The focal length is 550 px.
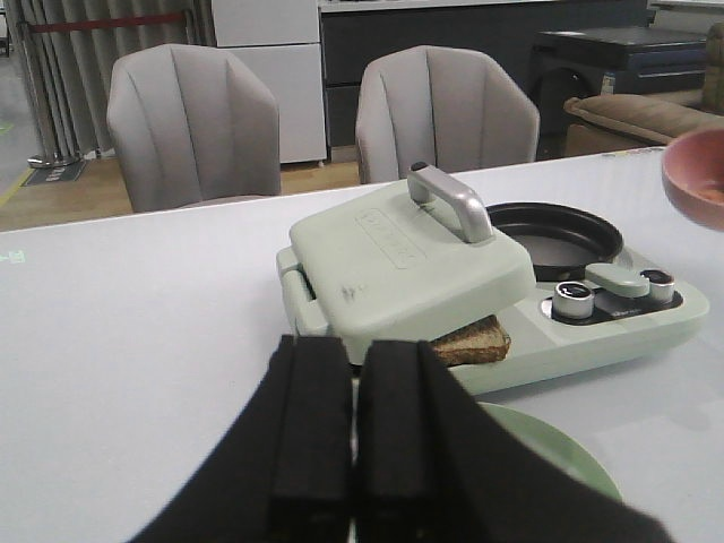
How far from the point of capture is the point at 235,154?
176.7 centimetres

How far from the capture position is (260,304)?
634 millimetres

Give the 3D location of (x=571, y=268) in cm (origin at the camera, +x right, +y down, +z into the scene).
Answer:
(20.0, 2.1, 53.3)

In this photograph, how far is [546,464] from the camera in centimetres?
7.2

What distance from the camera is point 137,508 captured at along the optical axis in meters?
0.393

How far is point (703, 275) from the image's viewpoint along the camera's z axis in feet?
2.169

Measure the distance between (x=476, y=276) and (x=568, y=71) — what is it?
2128 millimetres

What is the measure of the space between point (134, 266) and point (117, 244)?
85 mm

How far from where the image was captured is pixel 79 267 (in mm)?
731

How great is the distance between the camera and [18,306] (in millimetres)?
647

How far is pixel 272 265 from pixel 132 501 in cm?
36.3

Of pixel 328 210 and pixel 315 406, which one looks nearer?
pixel 315 406

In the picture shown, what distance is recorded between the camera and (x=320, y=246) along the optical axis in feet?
1.776

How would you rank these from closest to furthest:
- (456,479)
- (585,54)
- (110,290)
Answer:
(456,479), (110,290), (585,54)

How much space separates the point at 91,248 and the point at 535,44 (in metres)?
2.241

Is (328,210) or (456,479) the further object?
(328,210)

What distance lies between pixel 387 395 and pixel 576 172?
100.2 cm

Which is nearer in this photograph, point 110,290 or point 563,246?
point 563,246

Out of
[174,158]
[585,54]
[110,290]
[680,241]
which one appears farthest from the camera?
[585,54]

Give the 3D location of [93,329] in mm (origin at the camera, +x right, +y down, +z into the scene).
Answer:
(-289, 89, 599)

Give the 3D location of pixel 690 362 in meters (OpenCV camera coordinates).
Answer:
(0.303, 0.107, 0.518)

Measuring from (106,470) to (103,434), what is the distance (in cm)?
4.1

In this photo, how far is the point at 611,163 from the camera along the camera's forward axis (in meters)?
1.049
